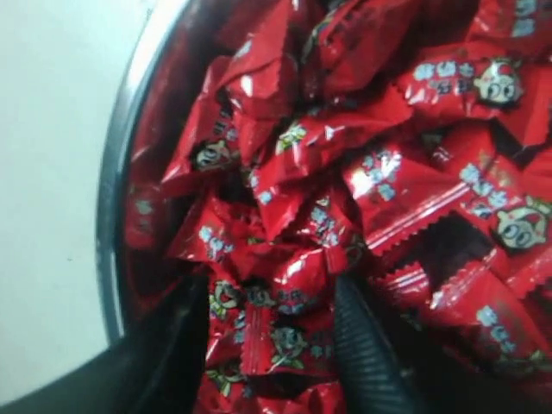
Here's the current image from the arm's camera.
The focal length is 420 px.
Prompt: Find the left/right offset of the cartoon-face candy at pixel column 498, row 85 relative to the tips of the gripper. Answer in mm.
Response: Roughly 54 mm right for the cartoon-face candy at pixel column 498, row 85.

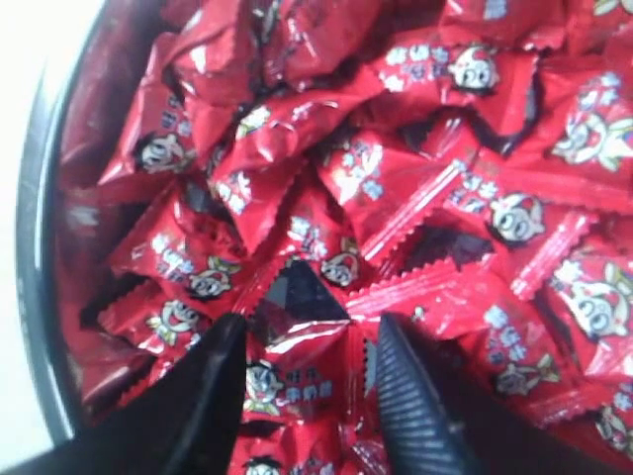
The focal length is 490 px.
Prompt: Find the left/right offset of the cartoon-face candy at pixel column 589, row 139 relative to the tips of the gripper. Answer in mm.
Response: Roughly 56 mm right for the cartoon-face candy at pixel column 589, row 139.

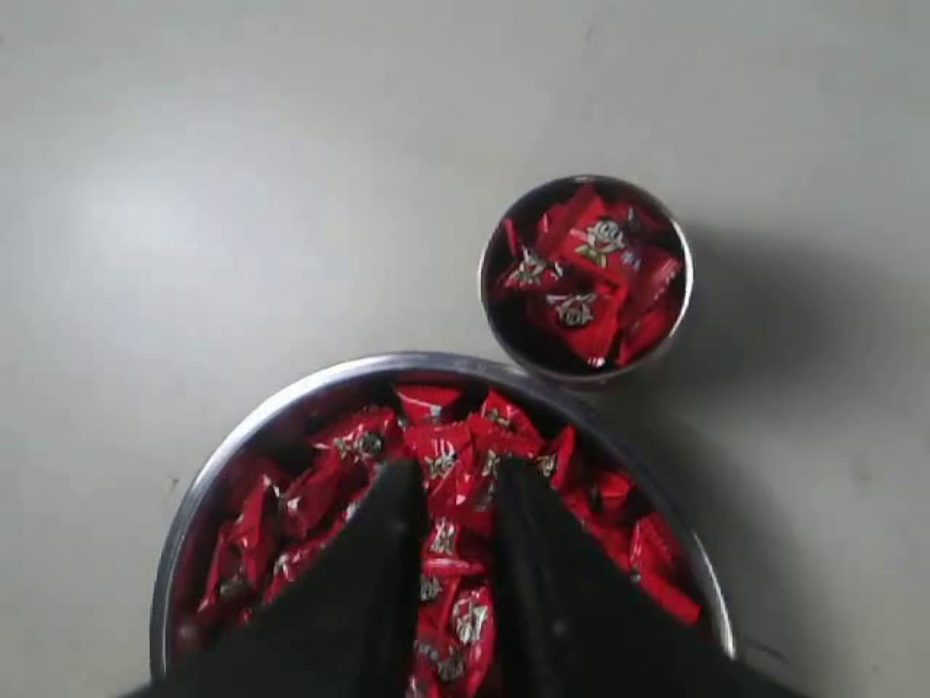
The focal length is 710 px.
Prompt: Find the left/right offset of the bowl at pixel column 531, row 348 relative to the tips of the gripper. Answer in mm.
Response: Roughly 24 mm right for the bowl at pixel column 531, row 348.

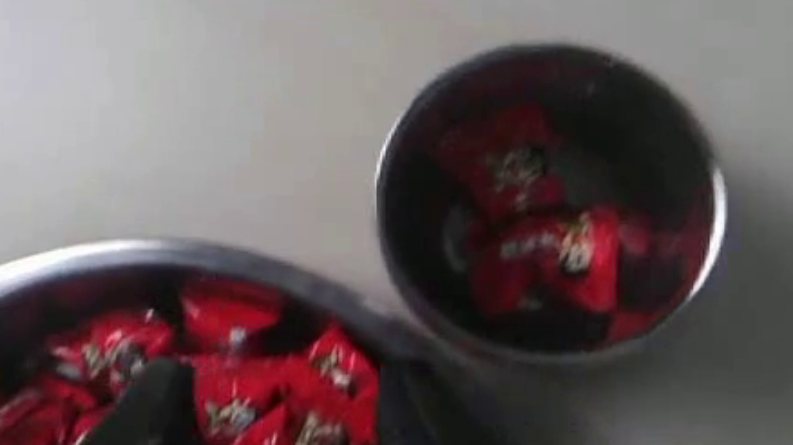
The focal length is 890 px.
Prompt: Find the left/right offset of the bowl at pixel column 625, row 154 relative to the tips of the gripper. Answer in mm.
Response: Roughly 77 mm right for the bowl at pixel column 625, row 154.

